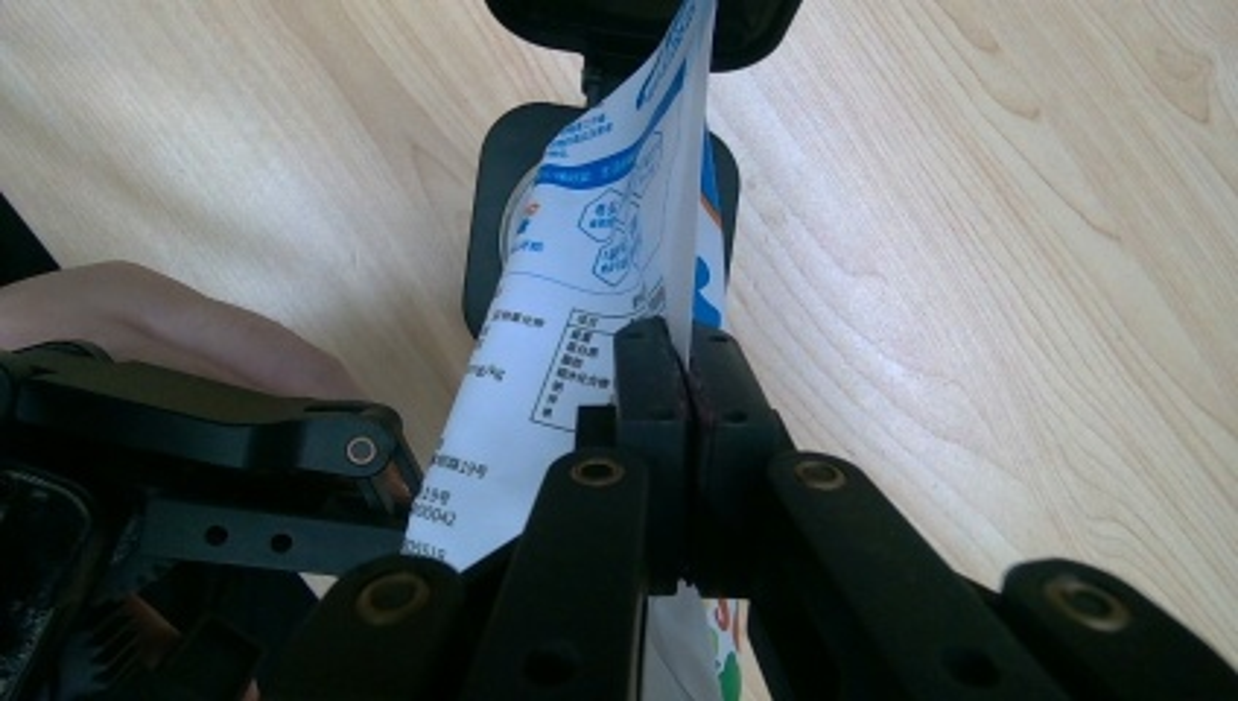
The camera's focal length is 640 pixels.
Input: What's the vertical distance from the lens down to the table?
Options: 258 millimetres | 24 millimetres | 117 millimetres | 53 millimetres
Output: 258 millimetres
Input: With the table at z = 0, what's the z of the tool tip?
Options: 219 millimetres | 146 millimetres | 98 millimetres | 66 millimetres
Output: 146 millimetres
